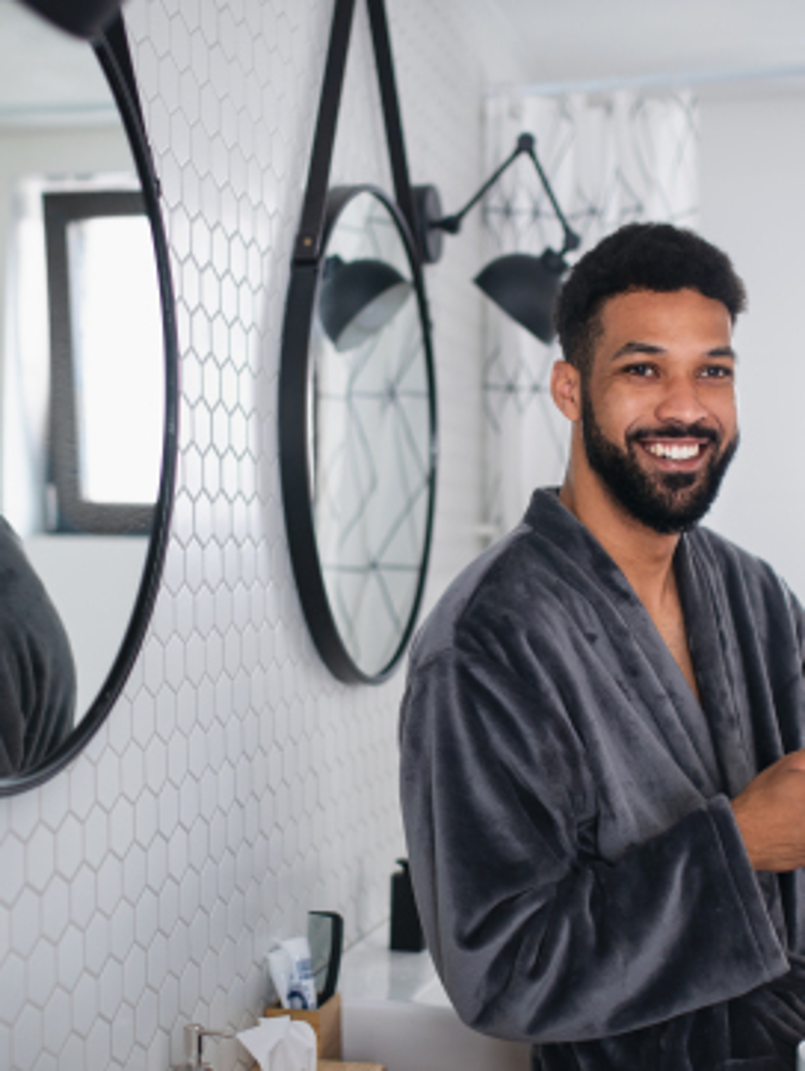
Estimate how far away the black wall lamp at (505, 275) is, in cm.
235.4
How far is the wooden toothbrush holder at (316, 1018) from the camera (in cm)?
151.5
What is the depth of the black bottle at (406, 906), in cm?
180.9
